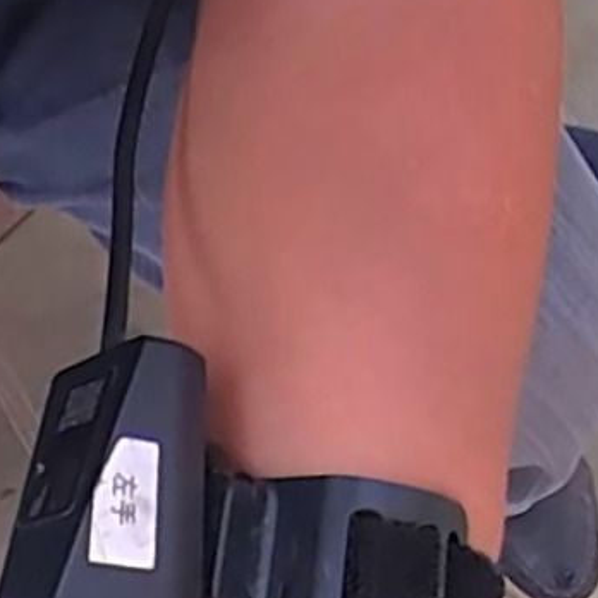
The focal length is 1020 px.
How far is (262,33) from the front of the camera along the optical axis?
24.2 centimetres

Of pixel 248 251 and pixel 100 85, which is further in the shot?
pixel 100 85

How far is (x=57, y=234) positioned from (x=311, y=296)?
2.135 ft

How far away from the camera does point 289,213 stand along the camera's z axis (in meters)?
0.23

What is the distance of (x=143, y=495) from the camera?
18.7cm

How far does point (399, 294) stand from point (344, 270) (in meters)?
0.01

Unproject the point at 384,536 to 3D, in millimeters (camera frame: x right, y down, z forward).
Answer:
(16, 45, 196)

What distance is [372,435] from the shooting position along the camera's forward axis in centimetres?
20.7

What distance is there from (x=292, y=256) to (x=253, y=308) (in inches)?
0.57

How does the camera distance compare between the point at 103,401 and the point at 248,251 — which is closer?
the point at 103,401

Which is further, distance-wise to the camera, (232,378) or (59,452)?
(232,378)

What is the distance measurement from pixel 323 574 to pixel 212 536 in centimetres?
2.2

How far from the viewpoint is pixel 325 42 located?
234mm

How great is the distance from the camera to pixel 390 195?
22.3 cm

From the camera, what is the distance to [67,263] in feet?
2.71

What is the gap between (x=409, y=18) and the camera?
23.3cm

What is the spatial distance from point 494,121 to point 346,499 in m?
0.09

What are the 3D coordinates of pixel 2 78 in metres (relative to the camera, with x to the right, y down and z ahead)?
(-0.115, -0.086, 0.394)

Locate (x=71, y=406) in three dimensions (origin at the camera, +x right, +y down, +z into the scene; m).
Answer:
(-0.046, 0.022, 0.204)

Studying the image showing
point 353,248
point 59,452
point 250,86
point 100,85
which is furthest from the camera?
point 100,85

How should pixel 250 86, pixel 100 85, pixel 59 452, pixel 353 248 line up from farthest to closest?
pixel 100 85, pixel 250 86, pixel 353 248, pixel 59 452

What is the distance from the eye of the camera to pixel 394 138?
8.92 inches

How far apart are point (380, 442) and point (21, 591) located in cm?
7.5
